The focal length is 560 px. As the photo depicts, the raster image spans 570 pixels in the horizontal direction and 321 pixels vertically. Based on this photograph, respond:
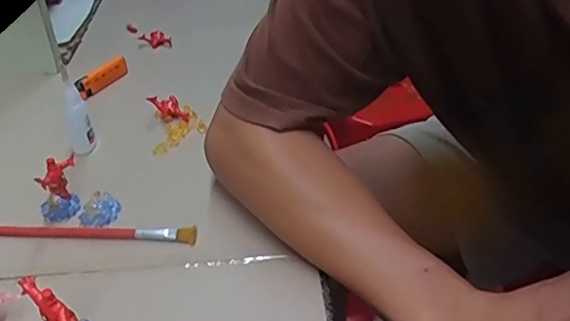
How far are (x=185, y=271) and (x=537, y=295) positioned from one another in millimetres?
236

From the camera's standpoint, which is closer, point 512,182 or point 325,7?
point 325,7

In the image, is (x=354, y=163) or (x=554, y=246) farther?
(x=354, y=163)

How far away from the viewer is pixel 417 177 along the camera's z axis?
0.650 m

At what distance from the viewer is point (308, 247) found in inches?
15.76

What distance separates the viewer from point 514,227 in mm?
615

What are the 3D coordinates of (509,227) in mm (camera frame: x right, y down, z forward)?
(247, 74, 619)

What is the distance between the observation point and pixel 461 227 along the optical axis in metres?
0.651

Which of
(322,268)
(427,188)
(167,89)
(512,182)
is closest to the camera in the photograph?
(322,268)

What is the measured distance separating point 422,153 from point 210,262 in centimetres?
34.0

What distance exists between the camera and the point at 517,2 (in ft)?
1.285

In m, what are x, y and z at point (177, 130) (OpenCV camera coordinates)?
(-0.110, -0.030, 0.573)

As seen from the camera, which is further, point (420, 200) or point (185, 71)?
point (185, 71)

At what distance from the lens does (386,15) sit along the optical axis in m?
0.430

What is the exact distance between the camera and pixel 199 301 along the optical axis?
1.274ft

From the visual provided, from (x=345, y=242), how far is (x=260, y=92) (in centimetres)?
13.4

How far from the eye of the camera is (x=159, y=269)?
41.6 centimetres

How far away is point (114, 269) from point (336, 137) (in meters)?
0.740

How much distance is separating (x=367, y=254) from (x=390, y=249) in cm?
1.6

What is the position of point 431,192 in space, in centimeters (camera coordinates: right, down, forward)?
(16.9, 3.7, 65.0)

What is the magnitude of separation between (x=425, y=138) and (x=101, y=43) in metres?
0.468

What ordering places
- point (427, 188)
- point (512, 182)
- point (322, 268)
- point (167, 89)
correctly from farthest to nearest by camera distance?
1. point (167, 89)
2. point (427, 188)
3. point (512, 182)
4. point (322, 268)

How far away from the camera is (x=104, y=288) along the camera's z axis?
0.402 metres
